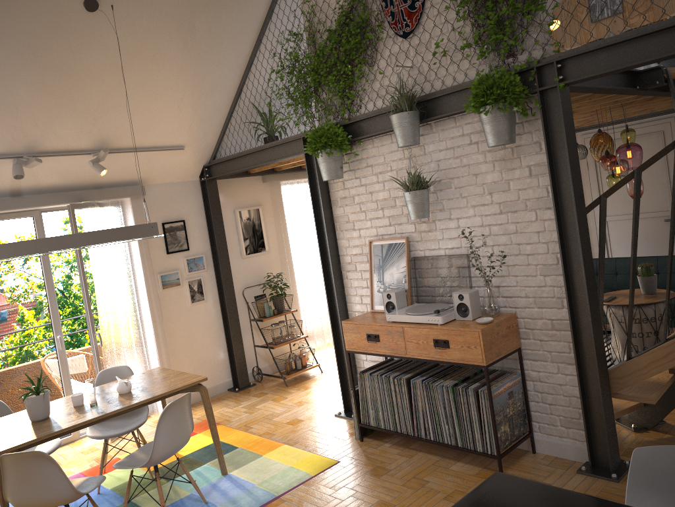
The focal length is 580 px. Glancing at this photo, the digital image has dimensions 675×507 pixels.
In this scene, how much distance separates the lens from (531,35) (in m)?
3.60

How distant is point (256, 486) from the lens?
4054mm

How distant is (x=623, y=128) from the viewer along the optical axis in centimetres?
774

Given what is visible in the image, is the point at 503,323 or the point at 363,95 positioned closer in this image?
the point at 503,323

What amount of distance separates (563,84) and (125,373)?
393cm

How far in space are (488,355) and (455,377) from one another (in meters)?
0.46

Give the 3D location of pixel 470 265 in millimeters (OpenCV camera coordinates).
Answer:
(910, 248, 3984)

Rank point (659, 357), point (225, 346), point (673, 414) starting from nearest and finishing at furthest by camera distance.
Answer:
point (659, 357)
point (673, 414)
point (225, 346)

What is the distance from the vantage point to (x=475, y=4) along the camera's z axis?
373 centimetres

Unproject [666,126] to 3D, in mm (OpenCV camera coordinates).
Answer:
(4150, -1286, 7361)

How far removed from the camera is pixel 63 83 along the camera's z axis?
4.68 metres

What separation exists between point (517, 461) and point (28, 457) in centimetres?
296

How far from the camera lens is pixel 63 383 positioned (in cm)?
560

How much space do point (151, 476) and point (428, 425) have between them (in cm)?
214

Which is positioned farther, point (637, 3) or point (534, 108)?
point (637, 3)

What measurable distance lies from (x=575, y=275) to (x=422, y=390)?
1.29m

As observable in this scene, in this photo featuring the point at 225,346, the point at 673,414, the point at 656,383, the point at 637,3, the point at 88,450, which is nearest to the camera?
the point at 656,383

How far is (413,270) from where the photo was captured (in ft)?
14.7

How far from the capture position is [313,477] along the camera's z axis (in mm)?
4091

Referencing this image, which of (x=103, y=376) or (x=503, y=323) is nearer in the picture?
(x=503, y=323)

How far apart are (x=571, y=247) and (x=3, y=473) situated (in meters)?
3.50

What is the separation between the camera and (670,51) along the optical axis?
9.93ft

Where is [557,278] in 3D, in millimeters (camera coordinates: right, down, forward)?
(1390, 313, 3692)
